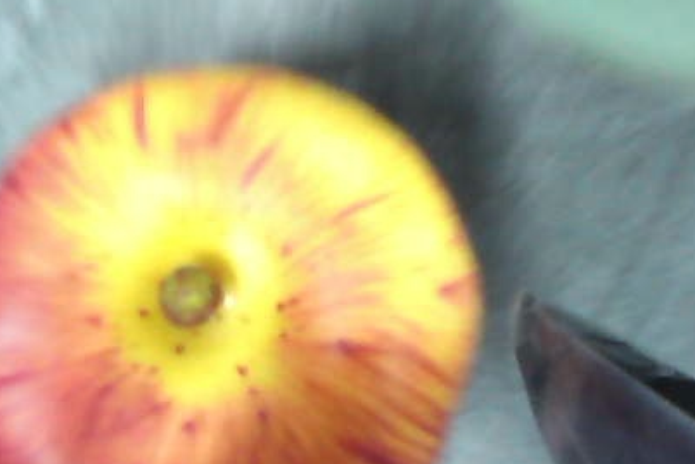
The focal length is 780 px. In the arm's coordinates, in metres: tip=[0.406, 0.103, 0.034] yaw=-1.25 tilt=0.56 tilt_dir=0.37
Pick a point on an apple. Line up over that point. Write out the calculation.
Apple: at (211, 307)
Spot straight below the gripper: (249, 314)
Error right in the picture ≈ -0.004 m
Error up in the picture ≈ 0.001 m
Picture right, in the arm's axes = (cos(yaw), sin(yaw)) = (cos(-1.25), sin(-1.25)) = (0.315, -0.949)
Picture up, in the arm's axes = (-sin(yaw), cos(yaw)) = (0.949, 0.315)
Move = error right × picture right + error up × picture up = -0.004 × (0.315, -0.949) + 0.001 × (0.949, 0.315) = (0.000, 0.004) m
Target = tip + move = (0.406, 0.103) + (0.000, 0.004) = (0.406, 0.107) m
Length of the move = √(0.000² + 0.004²) = 0.004 m
Lined up already (within 0.02 m)? 0.004 < 0.02, so yes
